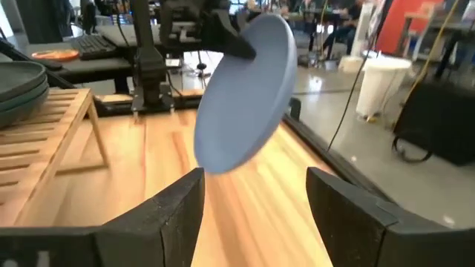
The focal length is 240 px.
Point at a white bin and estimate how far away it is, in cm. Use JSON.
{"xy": [382, 84], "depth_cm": 262.8}
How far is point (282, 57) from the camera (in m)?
0.245
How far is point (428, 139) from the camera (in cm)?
208.2
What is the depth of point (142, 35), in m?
0.640
